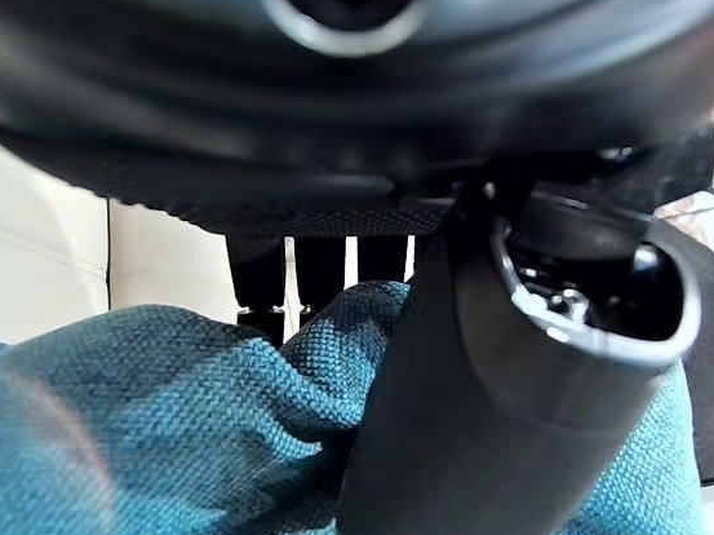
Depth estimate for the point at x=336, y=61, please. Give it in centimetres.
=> The camera sees the point at x=336, y=61 at a depth of 5.2 centimetres.
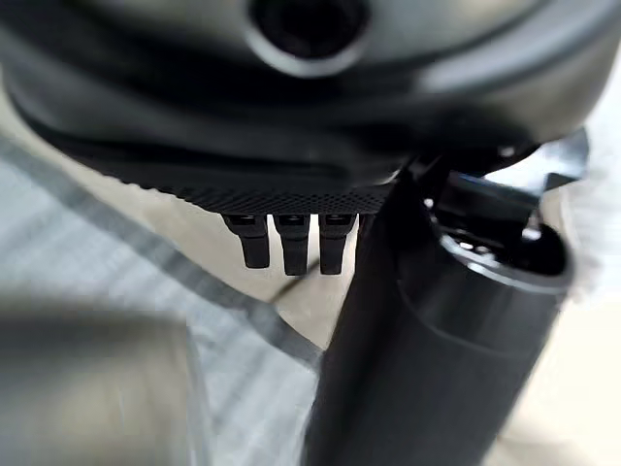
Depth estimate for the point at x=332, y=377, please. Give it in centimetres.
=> The camera sees the point at x=332, y=377 at a depth of 7.7 centimetres.
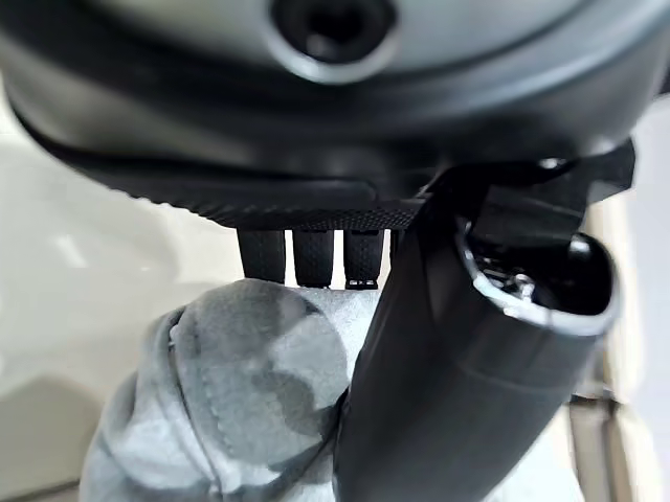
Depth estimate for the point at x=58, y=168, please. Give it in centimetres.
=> The camera sees the point at x=58, y=168 at a depth of 19.4 centimetres.
